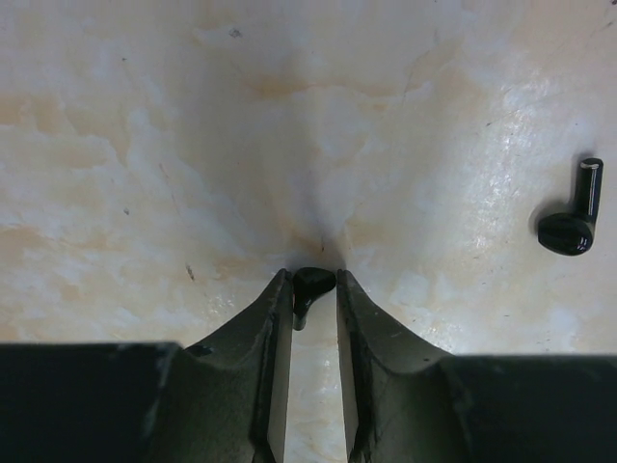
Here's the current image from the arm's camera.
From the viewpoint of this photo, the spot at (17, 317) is 179 millimetres away.
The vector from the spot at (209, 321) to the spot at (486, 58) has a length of 146 millimetres.
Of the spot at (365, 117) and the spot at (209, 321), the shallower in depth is the spot at (365, 117).
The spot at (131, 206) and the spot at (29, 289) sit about 75 millimetres from each other.
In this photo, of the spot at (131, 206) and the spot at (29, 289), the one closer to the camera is the spot at (131, 206).
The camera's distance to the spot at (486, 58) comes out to 108 millimetres.
